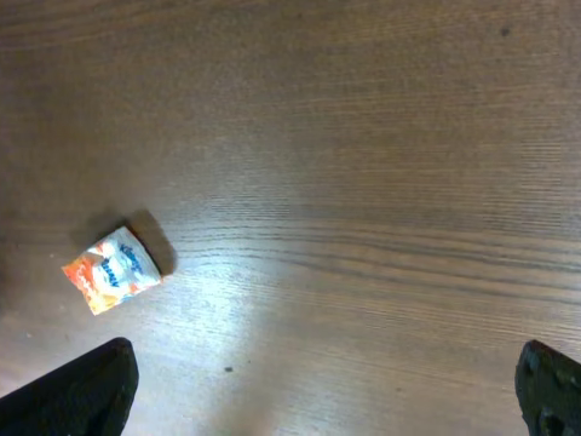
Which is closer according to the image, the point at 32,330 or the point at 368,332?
the point at 368,332

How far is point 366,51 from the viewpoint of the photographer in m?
0.198

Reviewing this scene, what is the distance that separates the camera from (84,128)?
0.314 meters

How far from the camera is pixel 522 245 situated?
0.641ft

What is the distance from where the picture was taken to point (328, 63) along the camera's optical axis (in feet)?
0.685

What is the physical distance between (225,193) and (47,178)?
18.6 centimetres

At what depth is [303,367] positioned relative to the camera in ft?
0.991

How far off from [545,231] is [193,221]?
22.8 cm

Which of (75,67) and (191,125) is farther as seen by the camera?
(75,67)

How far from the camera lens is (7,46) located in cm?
31.7

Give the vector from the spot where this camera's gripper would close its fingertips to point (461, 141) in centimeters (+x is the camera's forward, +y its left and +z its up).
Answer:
(9.7, -7.9, 7.3)

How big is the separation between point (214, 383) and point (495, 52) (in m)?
0.335

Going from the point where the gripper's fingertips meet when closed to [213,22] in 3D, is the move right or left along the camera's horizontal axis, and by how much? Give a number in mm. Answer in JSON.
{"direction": "left", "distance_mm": 52}

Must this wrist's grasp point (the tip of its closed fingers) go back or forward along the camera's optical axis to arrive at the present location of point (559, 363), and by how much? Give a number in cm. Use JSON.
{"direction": "back", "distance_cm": 1.9}

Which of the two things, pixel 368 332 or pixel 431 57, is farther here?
pixel 368 332

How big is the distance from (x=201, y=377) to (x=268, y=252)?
0.538 feet

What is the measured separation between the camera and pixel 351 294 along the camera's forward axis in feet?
0.841

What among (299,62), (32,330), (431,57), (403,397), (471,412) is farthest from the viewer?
(32,330)

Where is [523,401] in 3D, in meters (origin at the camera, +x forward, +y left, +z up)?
(0.088, -0.056, -0.044)

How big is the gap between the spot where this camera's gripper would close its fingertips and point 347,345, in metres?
0.190

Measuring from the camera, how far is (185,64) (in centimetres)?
25.0

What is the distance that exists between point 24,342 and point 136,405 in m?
0.173

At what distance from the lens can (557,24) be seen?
0.157 meters

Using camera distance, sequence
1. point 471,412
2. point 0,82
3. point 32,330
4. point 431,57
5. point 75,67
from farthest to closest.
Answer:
1. point 32,330
2. point 0,82
3. point 75,67
4. point 471,412
5. point 431,57

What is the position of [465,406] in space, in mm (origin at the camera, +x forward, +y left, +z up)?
(248, -115, -124)

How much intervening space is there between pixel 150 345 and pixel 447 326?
27.8 cm

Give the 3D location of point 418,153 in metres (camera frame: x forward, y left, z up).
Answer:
(0.204, -0.068, 0.034)
